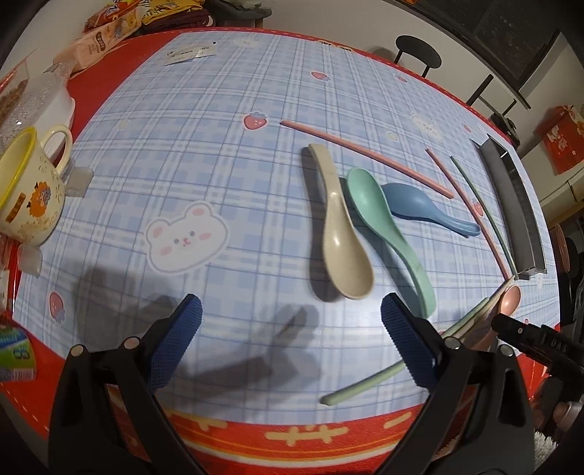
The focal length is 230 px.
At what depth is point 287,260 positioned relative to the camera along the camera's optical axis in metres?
0.167

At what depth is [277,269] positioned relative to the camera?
0.163m

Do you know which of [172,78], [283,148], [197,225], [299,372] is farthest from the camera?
[172,78]

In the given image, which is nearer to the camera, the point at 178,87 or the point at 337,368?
the point at 337,368

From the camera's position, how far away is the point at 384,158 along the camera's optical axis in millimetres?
223

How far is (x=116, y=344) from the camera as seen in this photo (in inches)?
4.55

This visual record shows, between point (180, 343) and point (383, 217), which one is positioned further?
point (383, 217)

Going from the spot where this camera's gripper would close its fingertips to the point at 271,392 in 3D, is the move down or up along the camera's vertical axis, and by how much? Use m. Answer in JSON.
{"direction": "down", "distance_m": 0.075}

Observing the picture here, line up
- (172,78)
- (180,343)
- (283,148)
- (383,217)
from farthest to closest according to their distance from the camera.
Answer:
(172,78) → (283,148) → (383,217) → (180,343)

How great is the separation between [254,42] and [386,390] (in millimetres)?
539

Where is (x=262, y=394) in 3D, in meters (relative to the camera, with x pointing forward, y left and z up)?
(0.126, 0.020, -0.110)

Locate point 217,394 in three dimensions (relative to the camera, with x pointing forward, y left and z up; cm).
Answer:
(12.0, 5.1, -11.1)

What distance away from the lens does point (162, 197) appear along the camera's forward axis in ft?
0.545

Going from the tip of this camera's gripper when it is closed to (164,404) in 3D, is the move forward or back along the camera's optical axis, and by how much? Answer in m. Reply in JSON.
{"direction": "back", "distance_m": 0.023}

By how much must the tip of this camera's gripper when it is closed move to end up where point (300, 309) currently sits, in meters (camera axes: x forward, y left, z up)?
(0.024, -0.007, -0.019)

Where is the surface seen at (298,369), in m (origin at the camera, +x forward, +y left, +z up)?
(0.138, -0.005, -0.095)

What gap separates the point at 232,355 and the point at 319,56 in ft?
1.506

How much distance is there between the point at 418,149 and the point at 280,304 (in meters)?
0.263

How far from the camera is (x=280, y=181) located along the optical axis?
0.192 meters

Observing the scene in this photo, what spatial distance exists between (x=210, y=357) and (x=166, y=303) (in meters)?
0.049

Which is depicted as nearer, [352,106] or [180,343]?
[180,343]

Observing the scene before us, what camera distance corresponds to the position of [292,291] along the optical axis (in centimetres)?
15.8

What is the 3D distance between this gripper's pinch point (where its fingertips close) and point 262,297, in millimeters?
32

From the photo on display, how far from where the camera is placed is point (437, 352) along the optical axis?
61mm

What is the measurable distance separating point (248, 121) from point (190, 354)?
22.0cm

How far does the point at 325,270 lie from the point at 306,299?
0.027 m

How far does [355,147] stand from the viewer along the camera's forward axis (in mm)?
222
